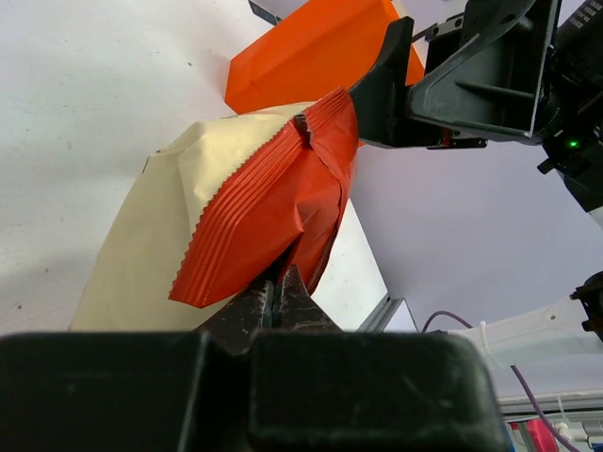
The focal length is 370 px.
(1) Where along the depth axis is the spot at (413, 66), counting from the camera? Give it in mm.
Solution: It's 493 mm away.
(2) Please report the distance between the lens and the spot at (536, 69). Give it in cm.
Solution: It's about 20.6 cm away.
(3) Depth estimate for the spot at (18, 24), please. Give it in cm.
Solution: It's about 33.0 cm away.
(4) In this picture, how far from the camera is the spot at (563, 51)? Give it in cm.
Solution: Looks like 26.1 cm.
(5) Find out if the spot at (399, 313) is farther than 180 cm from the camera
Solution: No.
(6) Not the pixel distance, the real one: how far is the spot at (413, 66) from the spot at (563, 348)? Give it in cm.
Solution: Somewhere around 41.9 cm.
